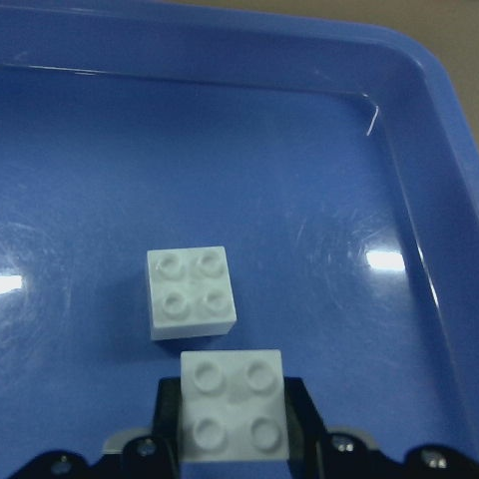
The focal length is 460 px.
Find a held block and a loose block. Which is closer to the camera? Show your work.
Held block: at (232, 404), depth ≈ 14.0 cm
Loose block: at (192, 291), depth ≈ 18.0 cm
Comparison: 14.0 < 18.0
Closer: held block
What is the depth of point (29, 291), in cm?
19.1
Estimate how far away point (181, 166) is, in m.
0.231
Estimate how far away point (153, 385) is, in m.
0.181
